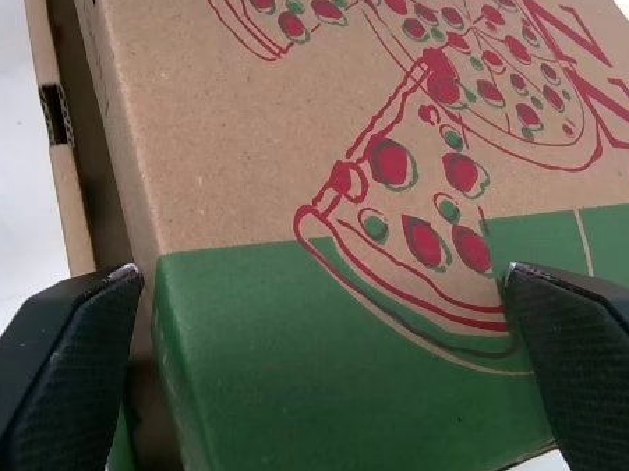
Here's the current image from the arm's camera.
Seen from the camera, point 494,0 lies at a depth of 170 millimetres.
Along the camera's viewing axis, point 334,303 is 90 millimetres out.
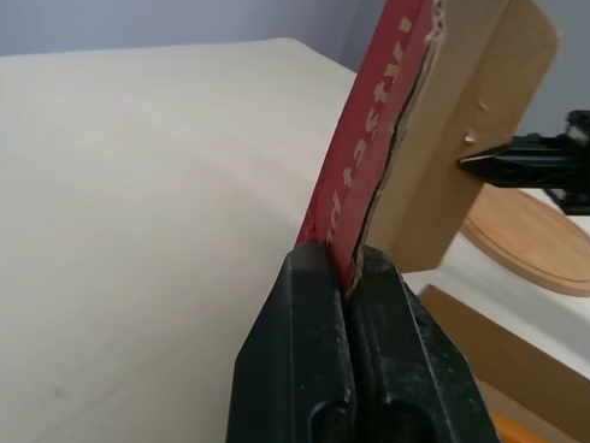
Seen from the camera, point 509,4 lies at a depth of 241 millimetres.
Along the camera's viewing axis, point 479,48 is 250 millimetres out.
